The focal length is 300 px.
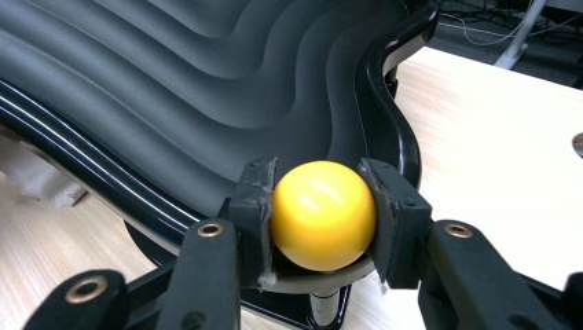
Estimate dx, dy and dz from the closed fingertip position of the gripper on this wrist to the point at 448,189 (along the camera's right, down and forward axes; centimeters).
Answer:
(12.2, 1.4, 13.4)

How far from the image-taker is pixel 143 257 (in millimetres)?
227

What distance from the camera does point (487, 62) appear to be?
139.5 centimetres

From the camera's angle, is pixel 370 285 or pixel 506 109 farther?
pixel 506 109

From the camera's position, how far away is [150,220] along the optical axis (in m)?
0.094

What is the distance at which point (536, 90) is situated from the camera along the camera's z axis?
31.7 cm

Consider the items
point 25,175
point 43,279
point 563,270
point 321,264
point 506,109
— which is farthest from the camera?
point 506,109

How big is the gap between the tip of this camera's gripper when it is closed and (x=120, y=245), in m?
0.198

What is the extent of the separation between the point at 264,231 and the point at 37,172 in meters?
0.266

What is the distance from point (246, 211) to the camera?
0.073m

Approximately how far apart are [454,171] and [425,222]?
0.214 metres

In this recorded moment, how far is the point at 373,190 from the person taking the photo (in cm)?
8.9

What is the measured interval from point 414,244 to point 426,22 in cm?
18.1

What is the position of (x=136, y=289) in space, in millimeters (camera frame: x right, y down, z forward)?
(-32, 26, 62)

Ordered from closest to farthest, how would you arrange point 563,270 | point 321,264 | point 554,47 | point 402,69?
point 321,264
point 563,270
point 402,69
point 554,47

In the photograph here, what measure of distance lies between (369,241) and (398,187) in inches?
0.70

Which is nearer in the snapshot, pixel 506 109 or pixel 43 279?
pixel 43 279

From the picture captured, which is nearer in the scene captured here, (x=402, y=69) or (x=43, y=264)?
(x=43, y=264)

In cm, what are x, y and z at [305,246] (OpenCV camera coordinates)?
(0.4, 2.2, 8.1)

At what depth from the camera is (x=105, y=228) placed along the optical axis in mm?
246

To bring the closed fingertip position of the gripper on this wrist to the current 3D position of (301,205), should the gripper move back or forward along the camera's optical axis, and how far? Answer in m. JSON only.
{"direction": "back", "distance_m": 0.030}

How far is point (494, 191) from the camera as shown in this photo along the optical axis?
0.242m

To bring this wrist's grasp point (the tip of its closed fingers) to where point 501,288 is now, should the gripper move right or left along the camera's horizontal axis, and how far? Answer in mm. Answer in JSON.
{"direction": "right", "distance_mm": 29}

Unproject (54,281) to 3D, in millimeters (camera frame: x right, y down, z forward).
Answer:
(-176, 87, 221)

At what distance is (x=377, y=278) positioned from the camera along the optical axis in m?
0.204

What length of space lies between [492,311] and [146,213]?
9.1cm

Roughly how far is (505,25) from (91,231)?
203.6 cm
